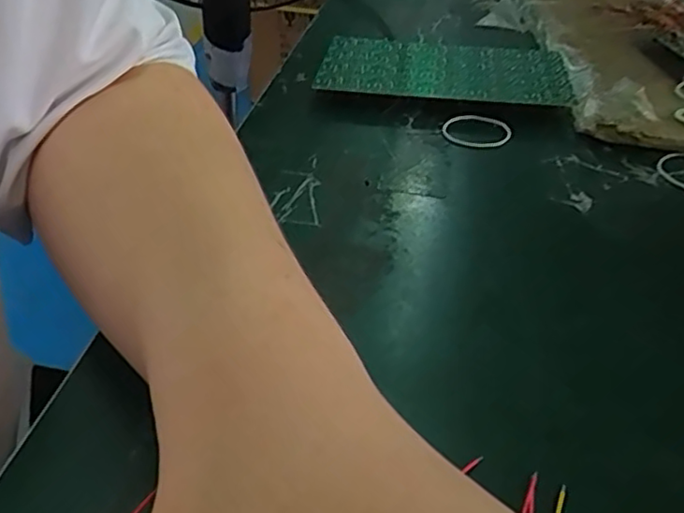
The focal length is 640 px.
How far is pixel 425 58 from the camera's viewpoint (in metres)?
0.495

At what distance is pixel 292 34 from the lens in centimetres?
212.3

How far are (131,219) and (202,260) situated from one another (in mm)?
49

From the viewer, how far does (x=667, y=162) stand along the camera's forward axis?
0.401 metres

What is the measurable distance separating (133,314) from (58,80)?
133 millimetres

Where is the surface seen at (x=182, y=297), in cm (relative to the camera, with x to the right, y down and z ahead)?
(-4.4, 1.1, 17.6)

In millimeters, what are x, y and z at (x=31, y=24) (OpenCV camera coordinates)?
(-121, -90, 245)

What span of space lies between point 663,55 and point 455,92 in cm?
17.4

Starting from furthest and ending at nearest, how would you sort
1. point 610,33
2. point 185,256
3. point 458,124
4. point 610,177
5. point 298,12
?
1. point 298,12
2. point 610,33
3. point 458,124
4. point 610,177
5. point 185,256

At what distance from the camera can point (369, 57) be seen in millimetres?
492

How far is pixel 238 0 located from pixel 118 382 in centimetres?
68.3

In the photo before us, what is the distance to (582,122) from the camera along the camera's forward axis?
0.427 metres

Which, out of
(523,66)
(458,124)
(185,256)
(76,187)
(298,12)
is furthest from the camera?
(298,12)

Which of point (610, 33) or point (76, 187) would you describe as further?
point (610, 33)

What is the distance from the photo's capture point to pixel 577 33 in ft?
1.908

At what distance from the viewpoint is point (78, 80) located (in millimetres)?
275

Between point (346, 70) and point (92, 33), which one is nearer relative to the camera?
point (92, 33)

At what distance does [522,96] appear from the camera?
439 mm

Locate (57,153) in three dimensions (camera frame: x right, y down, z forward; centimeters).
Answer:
(-12.1, -4.3, 26.7)

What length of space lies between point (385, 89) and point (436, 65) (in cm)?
6.1

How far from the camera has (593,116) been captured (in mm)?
420

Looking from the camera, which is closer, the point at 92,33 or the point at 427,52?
the point at 92,33

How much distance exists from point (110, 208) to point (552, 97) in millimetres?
331
